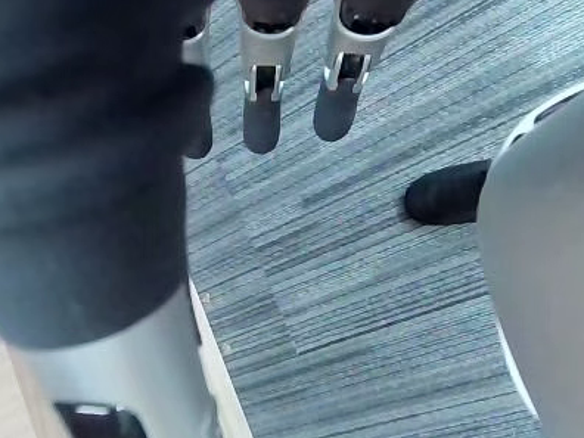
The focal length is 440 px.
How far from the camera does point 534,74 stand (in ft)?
1.859

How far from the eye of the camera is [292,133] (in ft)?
2.099

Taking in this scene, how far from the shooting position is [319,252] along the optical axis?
631mm

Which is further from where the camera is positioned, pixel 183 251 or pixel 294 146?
pixel 294 146

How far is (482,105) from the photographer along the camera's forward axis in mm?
581

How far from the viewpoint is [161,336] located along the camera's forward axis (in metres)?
0.058

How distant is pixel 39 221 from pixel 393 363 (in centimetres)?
61.3

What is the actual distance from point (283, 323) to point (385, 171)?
249 mm

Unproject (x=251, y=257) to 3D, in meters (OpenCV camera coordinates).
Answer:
(-0.061, 0.056, 0.657)

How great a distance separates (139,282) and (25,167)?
20mm

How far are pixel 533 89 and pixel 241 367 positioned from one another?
510 mm

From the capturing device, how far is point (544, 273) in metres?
0.125

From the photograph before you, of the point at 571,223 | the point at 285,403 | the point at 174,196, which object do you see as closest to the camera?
the point at 174,196

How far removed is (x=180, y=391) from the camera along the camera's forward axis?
6.1 cm

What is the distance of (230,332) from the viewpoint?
2.188 ft

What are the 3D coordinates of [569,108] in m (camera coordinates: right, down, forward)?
(0.072, -0.029, 0.136)

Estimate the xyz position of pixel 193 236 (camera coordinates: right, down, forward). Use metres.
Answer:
(-0.153, 0.027, 0.683)

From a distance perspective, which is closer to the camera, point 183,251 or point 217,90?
point 183,251

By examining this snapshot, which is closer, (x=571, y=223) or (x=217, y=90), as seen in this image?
(x=571, y=223)

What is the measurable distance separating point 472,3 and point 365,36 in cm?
50.8

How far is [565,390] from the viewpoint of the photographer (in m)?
0.123

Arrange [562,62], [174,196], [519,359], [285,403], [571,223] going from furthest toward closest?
1. [285,403]
2. [562,62]
3. [519,359]
4. [571,223]
5. [174,196]

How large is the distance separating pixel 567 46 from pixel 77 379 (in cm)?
63.2
